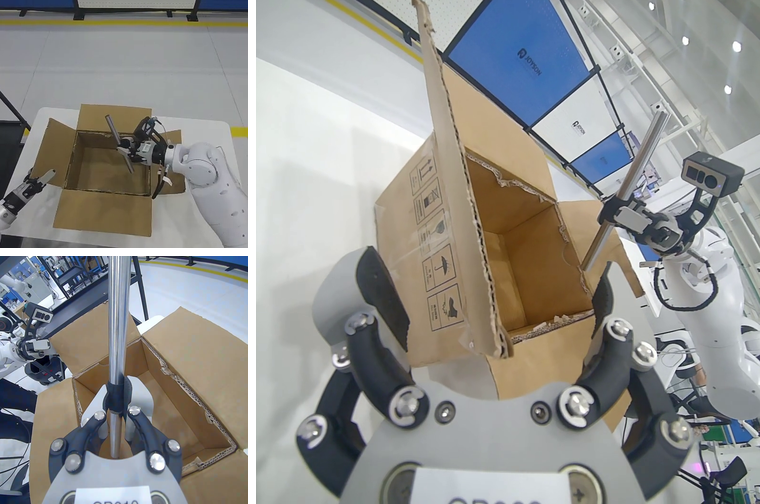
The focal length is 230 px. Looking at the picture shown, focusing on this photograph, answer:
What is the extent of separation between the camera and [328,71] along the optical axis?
3.496ft

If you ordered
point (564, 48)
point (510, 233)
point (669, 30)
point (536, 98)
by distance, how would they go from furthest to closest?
point (669, 30) → point (536, 98) → point (564, 48) → point (510, 233)

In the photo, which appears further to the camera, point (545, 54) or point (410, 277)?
point (545, 54)

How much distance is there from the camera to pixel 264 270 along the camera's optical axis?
20.3 centimetres

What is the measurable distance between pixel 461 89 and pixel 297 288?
325 millimetres

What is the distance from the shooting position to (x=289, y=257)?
223 millimetres

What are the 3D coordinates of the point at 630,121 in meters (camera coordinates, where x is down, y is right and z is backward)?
(-3.190, 2.982, -5.557)

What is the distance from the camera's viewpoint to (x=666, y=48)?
5.333 metres

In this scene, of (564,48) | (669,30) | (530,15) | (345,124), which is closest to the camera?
(345,124)

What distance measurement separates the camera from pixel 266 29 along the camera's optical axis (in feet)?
2.805

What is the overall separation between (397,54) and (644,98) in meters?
5.993

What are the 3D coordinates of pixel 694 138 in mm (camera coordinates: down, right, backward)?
(-2987, 4918, -5937)

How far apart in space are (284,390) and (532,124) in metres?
3.445

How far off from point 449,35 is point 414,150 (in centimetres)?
217.4

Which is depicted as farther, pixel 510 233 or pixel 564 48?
pixel 564 48

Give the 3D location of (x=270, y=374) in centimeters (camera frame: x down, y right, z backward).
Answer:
(11.1, -21.4, -17.9)

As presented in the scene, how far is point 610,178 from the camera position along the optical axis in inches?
202.76

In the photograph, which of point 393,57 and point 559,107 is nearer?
point 393,57

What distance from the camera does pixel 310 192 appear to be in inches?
10.31

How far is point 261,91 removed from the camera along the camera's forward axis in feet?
0.831

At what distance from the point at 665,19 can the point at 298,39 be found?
24.264ft

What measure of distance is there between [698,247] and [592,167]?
457.1 cm

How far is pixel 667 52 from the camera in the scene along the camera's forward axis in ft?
17.635
